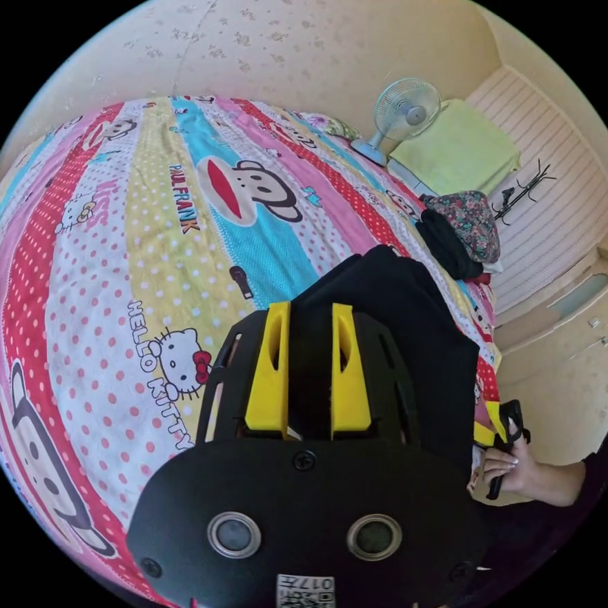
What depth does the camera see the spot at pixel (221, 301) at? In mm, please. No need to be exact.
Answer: 188
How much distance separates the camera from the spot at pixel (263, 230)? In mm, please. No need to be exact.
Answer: 264
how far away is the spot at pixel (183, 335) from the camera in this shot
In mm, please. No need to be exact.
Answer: 155
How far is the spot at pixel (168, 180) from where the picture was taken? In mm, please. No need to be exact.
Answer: 225
